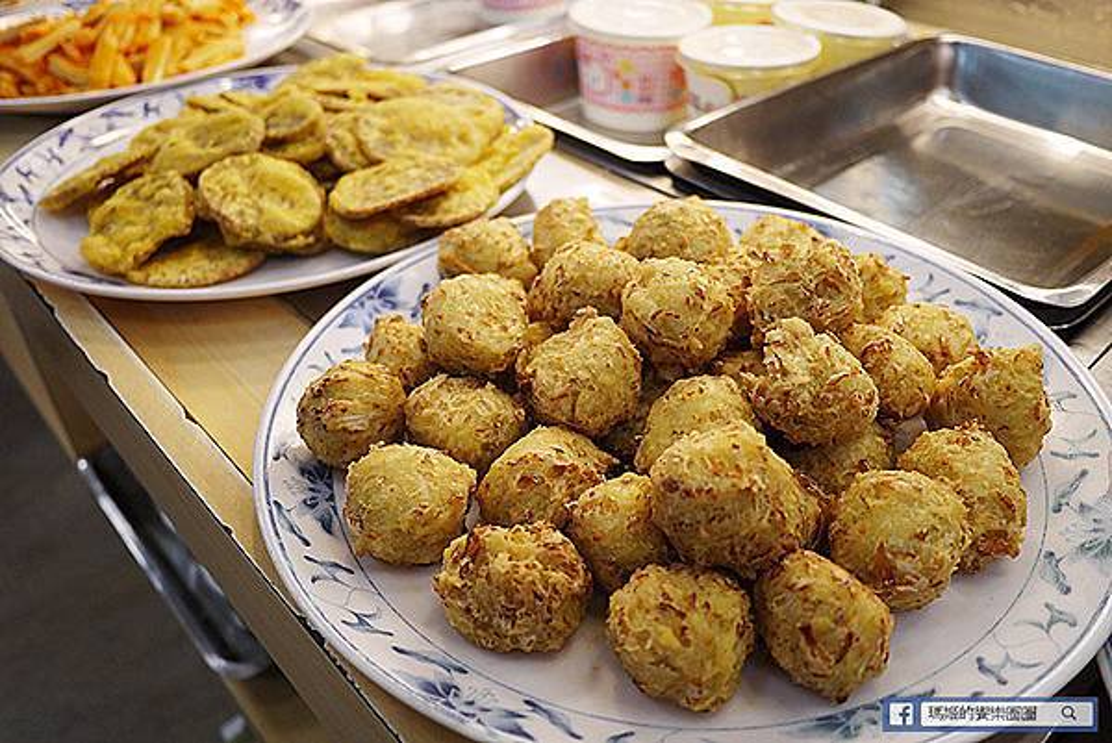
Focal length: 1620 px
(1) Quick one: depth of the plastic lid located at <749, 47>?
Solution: 101.7 cm
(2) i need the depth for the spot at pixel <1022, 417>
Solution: 65.3 cm
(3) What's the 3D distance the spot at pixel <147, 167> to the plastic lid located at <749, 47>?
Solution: 38.1 cm
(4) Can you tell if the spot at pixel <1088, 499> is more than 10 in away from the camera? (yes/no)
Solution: yes
